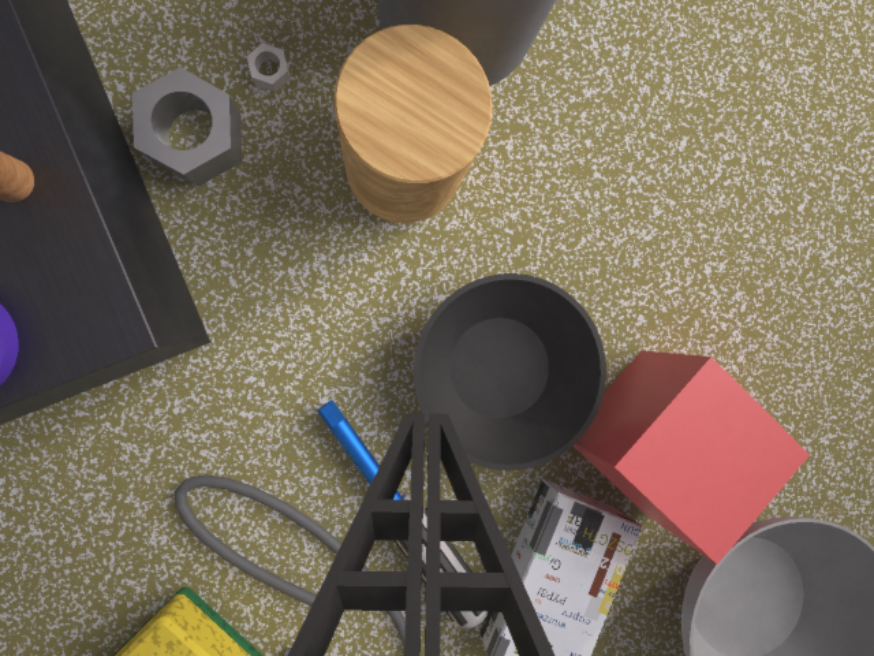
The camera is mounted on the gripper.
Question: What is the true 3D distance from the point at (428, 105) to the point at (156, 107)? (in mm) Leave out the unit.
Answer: 123

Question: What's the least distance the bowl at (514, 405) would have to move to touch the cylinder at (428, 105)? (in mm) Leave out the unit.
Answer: 36

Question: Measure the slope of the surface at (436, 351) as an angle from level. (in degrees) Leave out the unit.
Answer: 53

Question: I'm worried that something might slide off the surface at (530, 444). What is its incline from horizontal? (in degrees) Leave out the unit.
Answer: 56

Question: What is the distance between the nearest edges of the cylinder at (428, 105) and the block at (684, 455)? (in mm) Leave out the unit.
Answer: 118

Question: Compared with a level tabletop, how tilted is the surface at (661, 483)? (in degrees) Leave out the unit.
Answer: 0

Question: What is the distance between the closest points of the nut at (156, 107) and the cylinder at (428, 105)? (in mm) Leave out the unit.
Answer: 46

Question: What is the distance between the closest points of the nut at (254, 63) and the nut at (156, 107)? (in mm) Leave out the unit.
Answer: 15

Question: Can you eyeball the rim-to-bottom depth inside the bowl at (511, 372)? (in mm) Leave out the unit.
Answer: 23

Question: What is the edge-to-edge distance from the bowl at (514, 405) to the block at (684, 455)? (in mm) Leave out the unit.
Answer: 4

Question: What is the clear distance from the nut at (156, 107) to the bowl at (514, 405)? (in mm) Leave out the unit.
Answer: 109

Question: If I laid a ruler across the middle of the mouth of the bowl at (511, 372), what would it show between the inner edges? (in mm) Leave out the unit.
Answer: 80

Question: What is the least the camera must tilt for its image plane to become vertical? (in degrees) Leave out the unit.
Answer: 84

